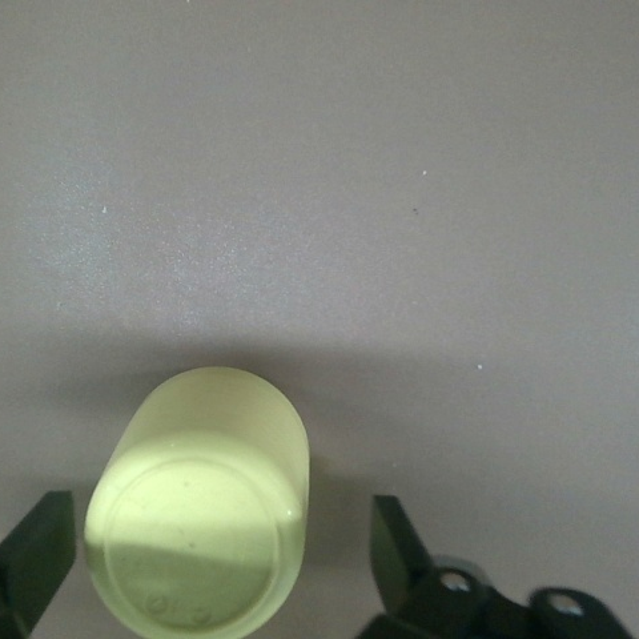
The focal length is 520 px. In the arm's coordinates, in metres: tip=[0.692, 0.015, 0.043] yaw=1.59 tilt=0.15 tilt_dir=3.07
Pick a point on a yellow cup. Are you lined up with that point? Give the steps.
Yellow cup: pixel (195, 535)
Spot straight below the gripper: (227, 509)
Error right in the image ≈ -0.006 m
Error up in the image ≈ 0.005 m (as if seen from straight overhead; perspective puts the point's pixel below the landing spot)
Image right, in the arm's axes = (cos(yaw), sin(yaw)) = (cos(1.59), sin(1.59)) = (-0.019, 1.000)
Image up, in the arm's axes = (-sin(yaw), cos(yaw)) = (-1.000, -0.019)
Move = error right × image right + error up × image up = -0.006 × (-0.019, 1.000) + 0.005 × (-1.000, -0.019) = (-0.005, -0.006) m
Goal = tip + move = (0.692, 0.015) + (-0.005, -0.006) = (0.687, 0.009) m
Length of the move = √((-0.005)² + (-0.006)²) = 0.008 m
Lined up (within 0.02 m)? 0.008 < 0.02, so yes
